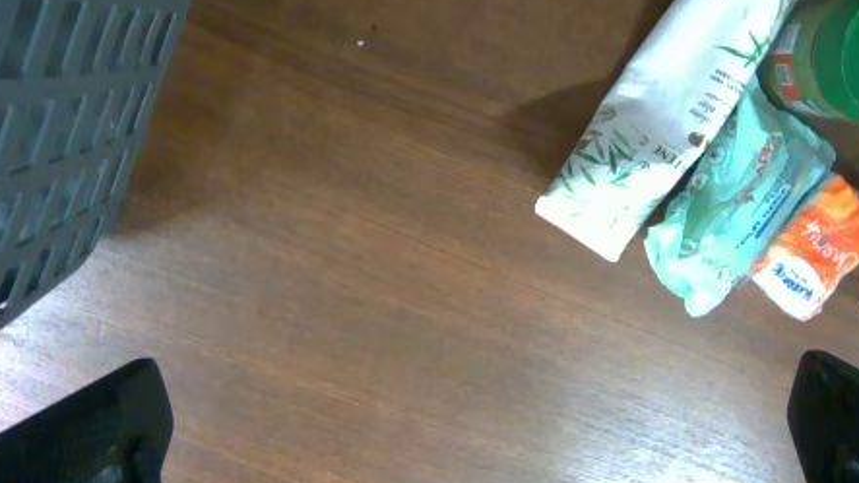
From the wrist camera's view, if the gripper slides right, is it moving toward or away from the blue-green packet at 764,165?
Toward.
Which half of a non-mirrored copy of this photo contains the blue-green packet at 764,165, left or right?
Right.
